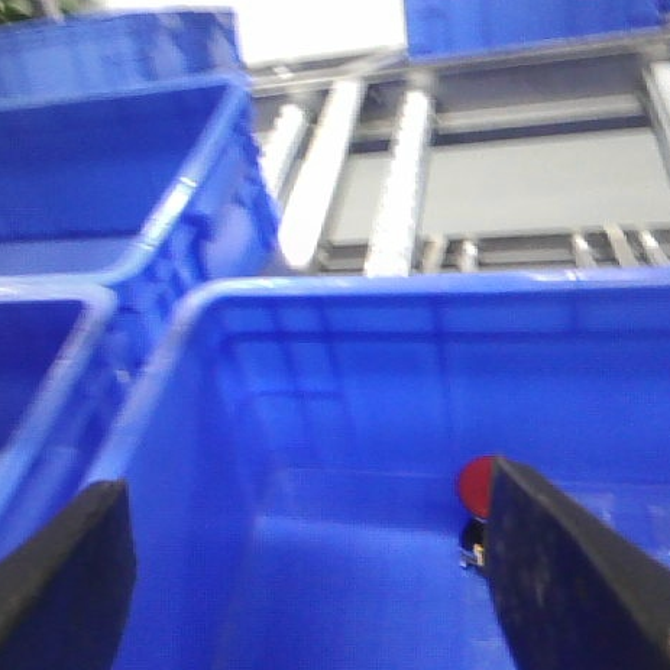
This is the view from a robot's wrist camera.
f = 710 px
Is the gap between the fingertips and the blue crate at (293, 439) smaller than 0.3 metres? Yes or no? No
